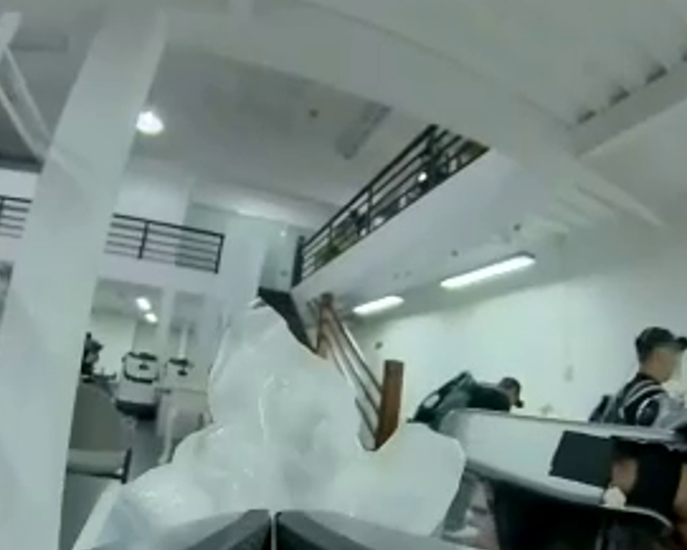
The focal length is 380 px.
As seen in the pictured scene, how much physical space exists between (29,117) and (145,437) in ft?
12.431

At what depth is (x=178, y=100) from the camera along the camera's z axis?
17.389ft

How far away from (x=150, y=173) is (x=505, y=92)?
6.445 meters

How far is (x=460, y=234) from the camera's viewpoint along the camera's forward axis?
359.2 centimetres

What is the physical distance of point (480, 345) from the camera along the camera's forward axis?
164.57 inches

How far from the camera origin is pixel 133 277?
5798 millimetres

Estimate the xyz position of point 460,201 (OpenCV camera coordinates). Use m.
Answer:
(0.978, -0.618, 3.250)

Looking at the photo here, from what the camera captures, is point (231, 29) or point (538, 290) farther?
point (538, 290)

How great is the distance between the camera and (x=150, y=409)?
4.802 meters

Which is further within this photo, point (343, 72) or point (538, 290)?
point (538, 290)

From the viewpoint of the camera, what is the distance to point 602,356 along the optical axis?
294.9 centimetres

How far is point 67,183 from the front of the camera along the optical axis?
3.417 ft

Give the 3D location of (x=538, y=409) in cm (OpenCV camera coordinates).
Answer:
(181.4, 116.8, 329.2)

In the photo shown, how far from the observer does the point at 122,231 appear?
6.085 m

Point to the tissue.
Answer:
[292, 422]

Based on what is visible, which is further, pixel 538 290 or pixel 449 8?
pixel 538 290

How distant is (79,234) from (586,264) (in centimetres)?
376.9

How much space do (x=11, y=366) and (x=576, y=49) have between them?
8.858ft
